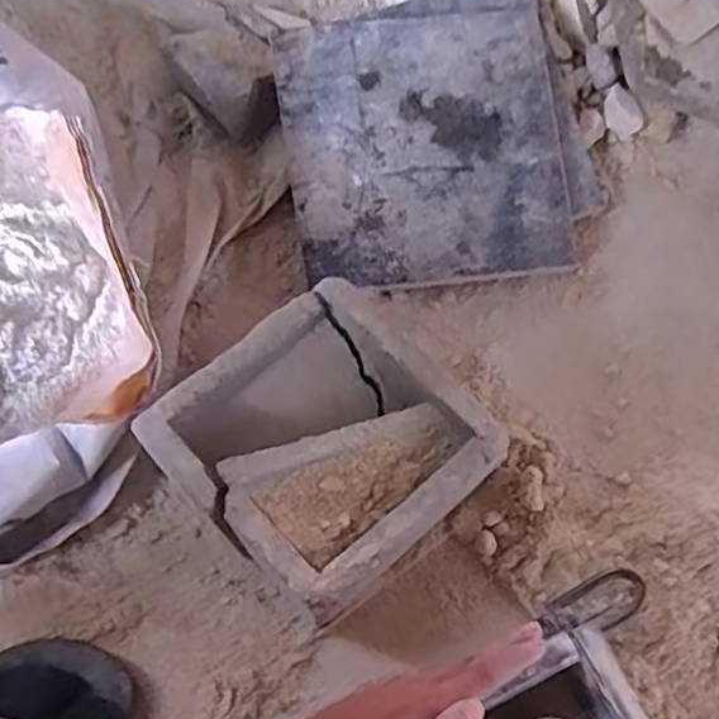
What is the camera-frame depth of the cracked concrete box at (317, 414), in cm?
59.8
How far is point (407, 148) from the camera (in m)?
0.70
